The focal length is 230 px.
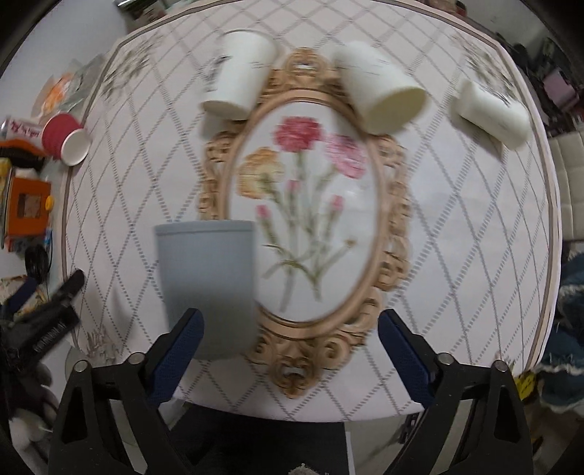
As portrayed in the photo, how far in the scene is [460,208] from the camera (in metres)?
0.190

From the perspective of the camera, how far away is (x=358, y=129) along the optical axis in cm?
19.8

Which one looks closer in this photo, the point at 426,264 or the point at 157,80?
the point at 426,264

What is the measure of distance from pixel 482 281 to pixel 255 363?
0.276 metres

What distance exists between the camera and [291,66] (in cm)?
20.0

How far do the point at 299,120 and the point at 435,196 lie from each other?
0.160 meters

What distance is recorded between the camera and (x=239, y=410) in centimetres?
21.9

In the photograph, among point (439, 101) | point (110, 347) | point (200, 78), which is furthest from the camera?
point (110, 347)

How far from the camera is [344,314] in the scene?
20.5 cm

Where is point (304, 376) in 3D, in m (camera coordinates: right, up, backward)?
(0.015, -0.136, -0.211)

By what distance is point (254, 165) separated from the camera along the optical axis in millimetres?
209

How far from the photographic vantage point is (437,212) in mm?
193

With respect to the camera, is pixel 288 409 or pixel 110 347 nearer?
pixel 288 409

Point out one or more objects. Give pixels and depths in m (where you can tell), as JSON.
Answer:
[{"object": "grey-blue cup", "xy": [208, 289]}, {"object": "flowered placemat", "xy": [456, 256], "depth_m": 0.192}]

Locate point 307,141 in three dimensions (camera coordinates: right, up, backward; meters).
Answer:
(0.016, 0.103, -0.203)

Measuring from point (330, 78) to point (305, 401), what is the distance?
363 mm

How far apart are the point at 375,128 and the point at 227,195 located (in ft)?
0.518

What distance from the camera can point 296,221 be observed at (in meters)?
0.207
